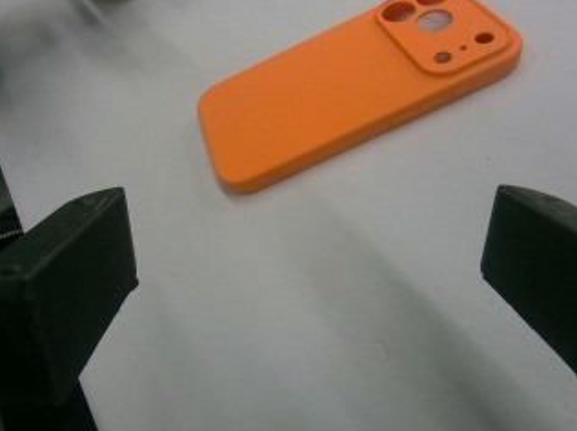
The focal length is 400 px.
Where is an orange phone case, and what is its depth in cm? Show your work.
Pixel: (377, 71)
Endpoints: (209, 147), (495, 16)
Apparent size = √((495 - 209)² + (147 - 16)²) = 315 px
Real size ≈ 14.8 cm
Distance = focal length × real size / apparent size = 400 × 14.8 / 315 = 18.8 cm
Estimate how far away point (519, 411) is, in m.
0.117
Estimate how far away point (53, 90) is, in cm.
29.6
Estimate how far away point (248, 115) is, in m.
0.201
